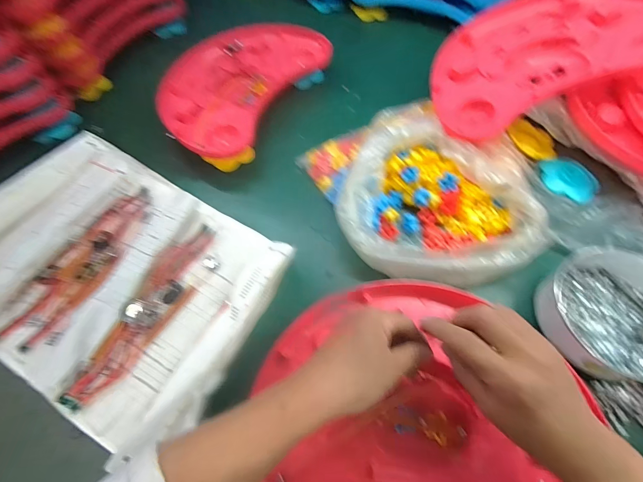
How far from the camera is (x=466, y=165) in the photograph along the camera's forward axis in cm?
44.2

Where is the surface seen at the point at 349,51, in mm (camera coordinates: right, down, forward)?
(59, -394, 662)

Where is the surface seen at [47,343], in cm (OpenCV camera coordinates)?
(-32.0, 12.0, 37.1)

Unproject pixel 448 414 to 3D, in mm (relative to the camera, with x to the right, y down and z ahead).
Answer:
(132, 180, 329)

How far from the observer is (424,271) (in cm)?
39.3

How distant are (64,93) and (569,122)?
32.10 inches

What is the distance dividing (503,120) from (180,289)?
505 millimetres

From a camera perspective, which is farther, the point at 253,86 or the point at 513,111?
the point at 253,86

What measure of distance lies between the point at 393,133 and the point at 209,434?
399mm

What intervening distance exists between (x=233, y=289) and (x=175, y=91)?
0.374m

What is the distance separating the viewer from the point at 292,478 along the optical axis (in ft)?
0.934

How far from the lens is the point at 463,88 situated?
0.482 meters

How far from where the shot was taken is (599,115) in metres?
0.455

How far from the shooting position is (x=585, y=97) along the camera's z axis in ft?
1.526

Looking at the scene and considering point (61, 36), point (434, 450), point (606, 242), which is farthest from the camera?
point (61, 36)

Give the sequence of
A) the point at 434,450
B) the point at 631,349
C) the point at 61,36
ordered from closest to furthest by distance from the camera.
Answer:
the point at 434,450
the point at 631,349
the point at 61,36

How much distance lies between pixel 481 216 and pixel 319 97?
35.7cm

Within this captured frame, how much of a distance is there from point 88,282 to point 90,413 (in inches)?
6.38

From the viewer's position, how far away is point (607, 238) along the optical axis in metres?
0.421

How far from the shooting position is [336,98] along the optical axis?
59.3 cm

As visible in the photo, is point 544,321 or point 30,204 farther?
point 30,204

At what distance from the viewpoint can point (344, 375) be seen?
241mm

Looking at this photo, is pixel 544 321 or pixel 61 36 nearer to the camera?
pixel 544 321
